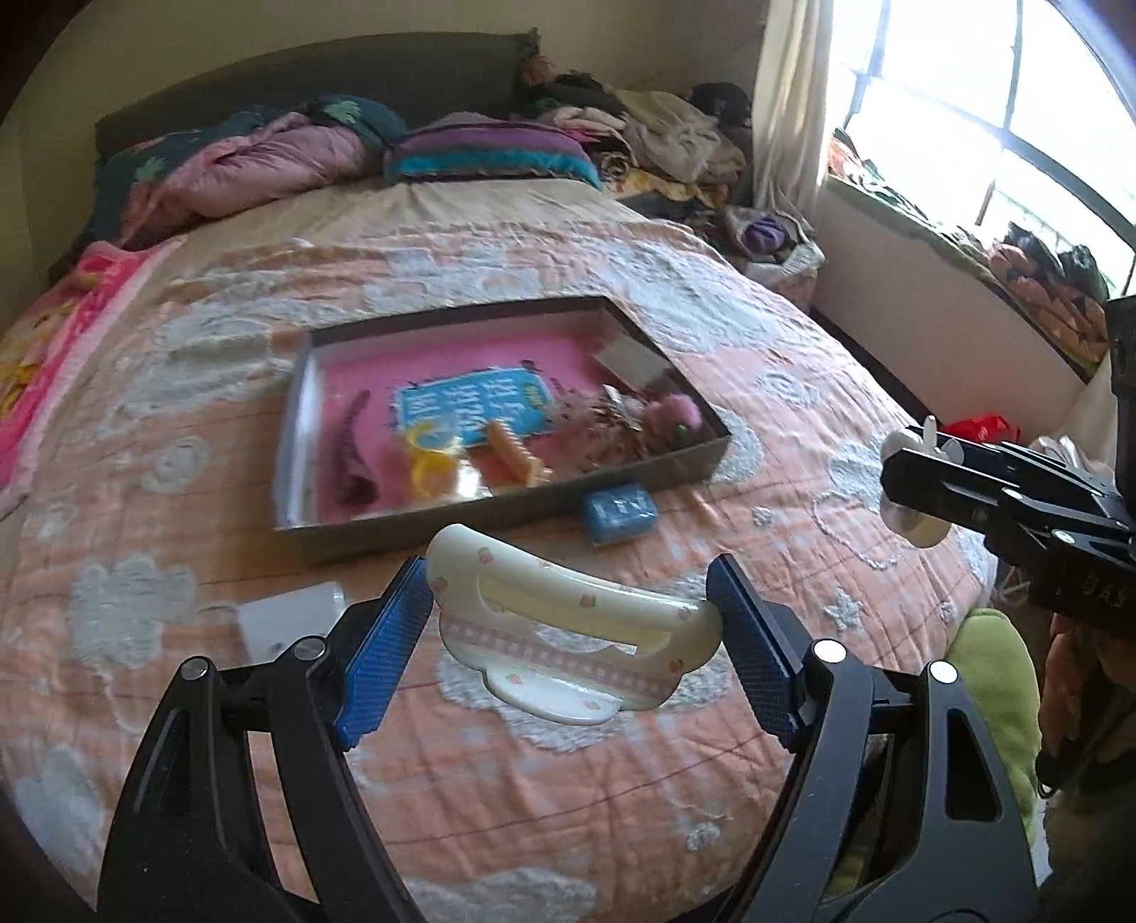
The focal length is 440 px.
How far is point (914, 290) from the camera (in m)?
1.178
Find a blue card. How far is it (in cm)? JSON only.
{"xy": [473, 409], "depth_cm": 33.3}
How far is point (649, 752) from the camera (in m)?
0.183
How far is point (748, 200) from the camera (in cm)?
154.2
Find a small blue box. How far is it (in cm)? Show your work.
Pixel: (620, 513)
Edges: (583, 521), (655, 506)
Apparent span = √((655 - 583)² + (521 - 506)²) = 74 px
Real span ≈ 4.6 cm
Depth = focal length × real span / apparent span = 440 × 4.6 / 74 = 27.4 cm
